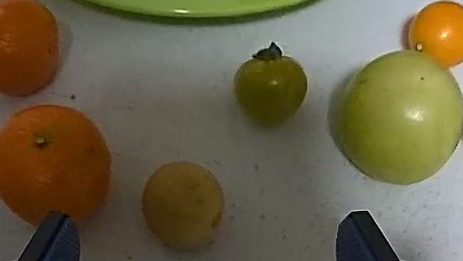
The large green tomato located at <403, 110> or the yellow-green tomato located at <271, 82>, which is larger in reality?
the large green tomato
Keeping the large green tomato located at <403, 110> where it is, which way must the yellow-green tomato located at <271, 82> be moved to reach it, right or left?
right
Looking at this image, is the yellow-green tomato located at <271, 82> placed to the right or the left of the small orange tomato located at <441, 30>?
left
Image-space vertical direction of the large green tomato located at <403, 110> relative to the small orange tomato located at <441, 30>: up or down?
down
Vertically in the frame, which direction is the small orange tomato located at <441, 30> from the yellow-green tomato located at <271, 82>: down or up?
up
